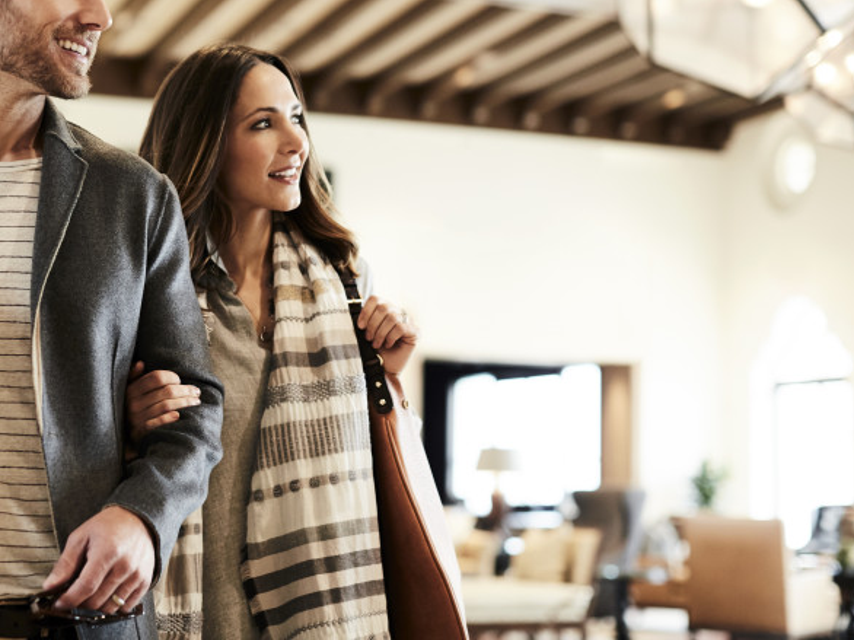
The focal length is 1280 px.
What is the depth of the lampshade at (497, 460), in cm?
1221.1
